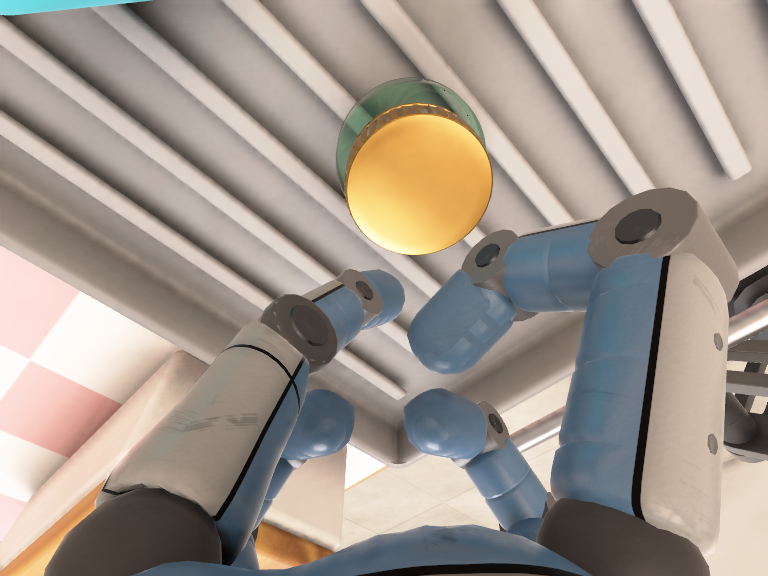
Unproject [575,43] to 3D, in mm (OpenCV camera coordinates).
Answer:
(95, -121, 215)

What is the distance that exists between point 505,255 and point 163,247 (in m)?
0.26

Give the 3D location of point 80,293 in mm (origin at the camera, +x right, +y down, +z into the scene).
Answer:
(-214, 4, 305)

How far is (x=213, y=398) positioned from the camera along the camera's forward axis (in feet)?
0.19

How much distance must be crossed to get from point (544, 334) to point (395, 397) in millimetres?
126

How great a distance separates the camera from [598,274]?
2.47 inches

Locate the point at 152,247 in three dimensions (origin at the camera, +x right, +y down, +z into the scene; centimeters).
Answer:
(-14.9, -2.6, 28.0)

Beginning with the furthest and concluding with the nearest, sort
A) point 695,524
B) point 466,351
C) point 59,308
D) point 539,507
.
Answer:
point 59,308 > point 539,507 > point 466,351 > point 695,524

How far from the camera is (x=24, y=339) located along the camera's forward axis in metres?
0.33

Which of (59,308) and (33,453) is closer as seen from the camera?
(59,308)

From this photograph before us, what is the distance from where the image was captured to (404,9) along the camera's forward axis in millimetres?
206

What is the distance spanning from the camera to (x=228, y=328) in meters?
0.31

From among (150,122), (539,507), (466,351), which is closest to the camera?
(466,351)

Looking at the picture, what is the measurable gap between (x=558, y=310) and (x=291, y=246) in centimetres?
21.4

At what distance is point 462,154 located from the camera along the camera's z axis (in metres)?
0.18

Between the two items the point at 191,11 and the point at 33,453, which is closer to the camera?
the point at 191,11

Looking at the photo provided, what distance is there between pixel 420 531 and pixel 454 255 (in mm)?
257

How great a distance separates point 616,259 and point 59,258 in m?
0.29

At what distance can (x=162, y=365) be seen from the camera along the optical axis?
341mm

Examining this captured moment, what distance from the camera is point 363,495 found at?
186.0 centimetres

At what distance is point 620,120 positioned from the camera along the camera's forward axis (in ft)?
0.78

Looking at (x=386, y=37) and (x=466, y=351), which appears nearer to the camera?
(x=466, y=351)

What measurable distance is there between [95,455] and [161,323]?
135mm
